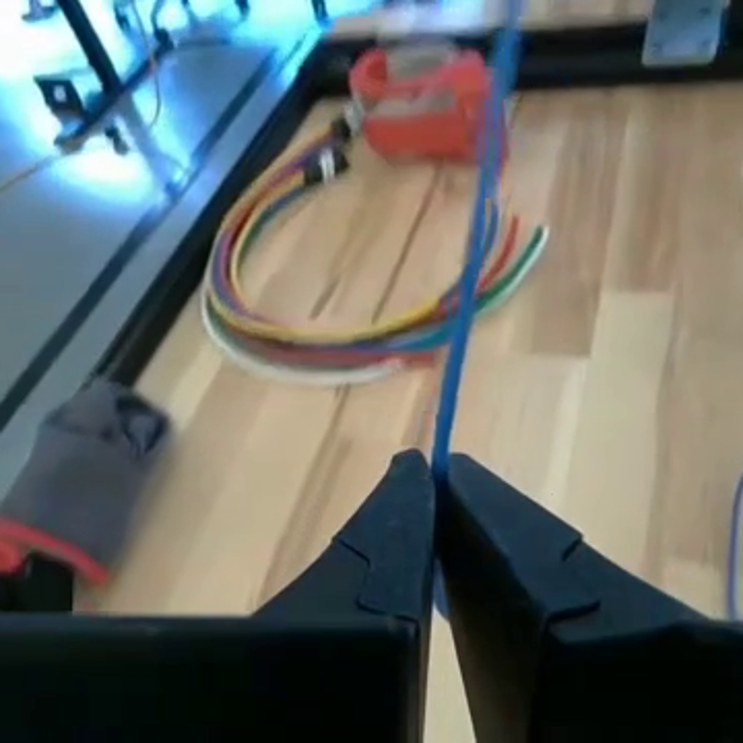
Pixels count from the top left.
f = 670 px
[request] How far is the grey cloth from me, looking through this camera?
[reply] 35.3 centimeters
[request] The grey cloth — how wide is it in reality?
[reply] 6.4 centimeters
